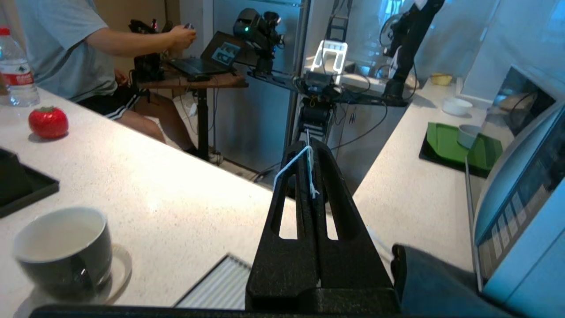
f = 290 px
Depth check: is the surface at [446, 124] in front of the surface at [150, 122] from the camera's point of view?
yes
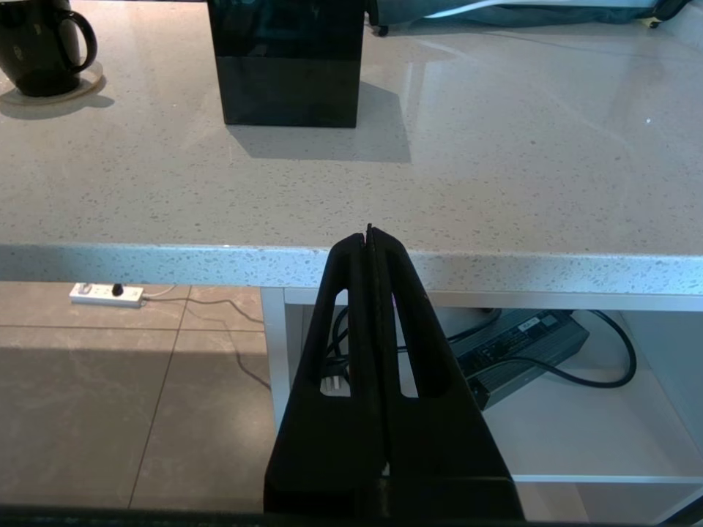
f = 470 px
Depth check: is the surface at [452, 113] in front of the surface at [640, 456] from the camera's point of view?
yes
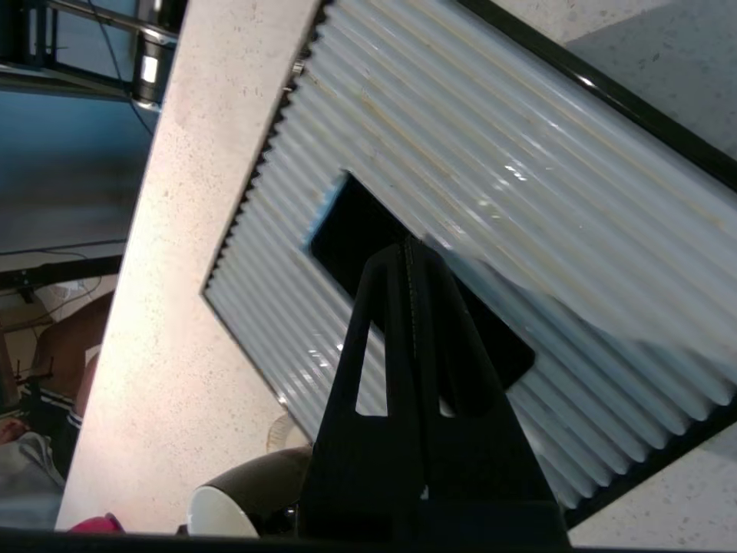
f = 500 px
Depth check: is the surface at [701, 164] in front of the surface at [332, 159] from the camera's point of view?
yes
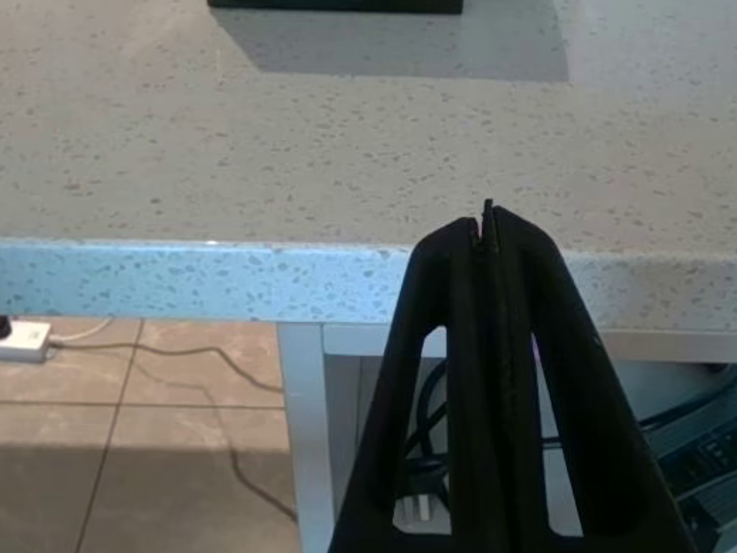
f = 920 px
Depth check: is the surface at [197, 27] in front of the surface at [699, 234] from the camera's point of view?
no
